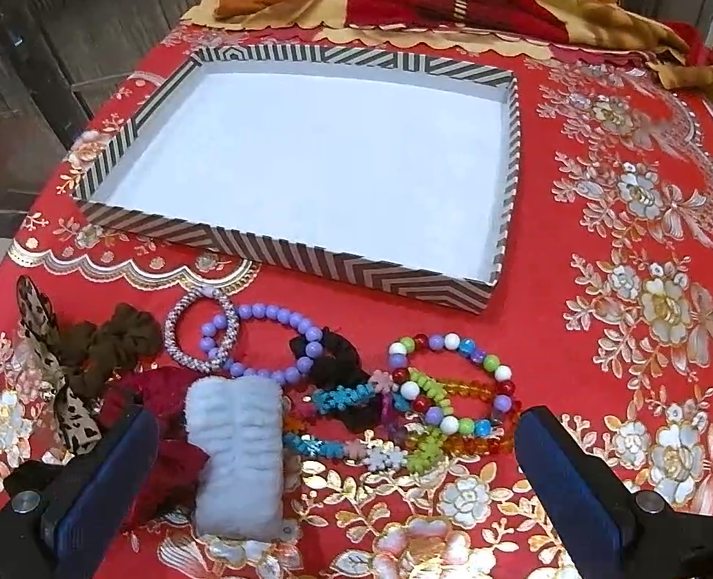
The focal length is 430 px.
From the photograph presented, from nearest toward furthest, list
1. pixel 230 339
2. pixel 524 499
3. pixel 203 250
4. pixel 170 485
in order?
pixel 170 485 < pixel 524 499 < pixel 230 339 < pixel 203 250

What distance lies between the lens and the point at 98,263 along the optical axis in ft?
0.97

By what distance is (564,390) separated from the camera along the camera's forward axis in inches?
8.89

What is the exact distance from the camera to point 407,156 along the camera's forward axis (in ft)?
1.05

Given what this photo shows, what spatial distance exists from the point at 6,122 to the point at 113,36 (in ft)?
1.95

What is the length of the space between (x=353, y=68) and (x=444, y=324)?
0.27 meters

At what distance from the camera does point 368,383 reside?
0.22 m

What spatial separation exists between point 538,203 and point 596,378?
5.41 inches

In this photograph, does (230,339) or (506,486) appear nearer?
(506,486)

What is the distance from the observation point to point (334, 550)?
7.56 inches

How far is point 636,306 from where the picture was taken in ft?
0.81

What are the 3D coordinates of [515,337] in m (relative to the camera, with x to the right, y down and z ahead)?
(0.097, 0.029, 0.245)

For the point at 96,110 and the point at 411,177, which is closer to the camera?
the point at 411,177

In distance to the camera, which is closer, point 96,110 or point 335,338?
point 335,338

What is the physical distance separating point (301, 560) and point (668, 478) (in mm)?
221

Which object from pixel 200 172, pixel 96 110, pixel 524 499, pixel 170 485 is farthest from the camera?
pixel 96 110

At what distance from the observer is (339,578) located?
0.18m

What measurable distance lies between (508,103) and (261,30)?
0.33 metres

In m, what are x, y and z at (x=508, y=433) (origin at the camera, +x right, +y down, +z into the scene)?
(0.083, 0.078, 0.212)

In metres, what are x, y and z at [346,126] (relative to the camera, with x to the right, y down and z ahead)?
(-0.008, -0.138, 0.344)

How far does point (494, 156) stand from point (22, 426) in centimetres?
41.8

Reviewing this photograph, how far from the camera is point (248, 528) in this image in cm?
17.7

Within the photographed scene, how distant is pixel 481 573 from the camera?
0.588 ft
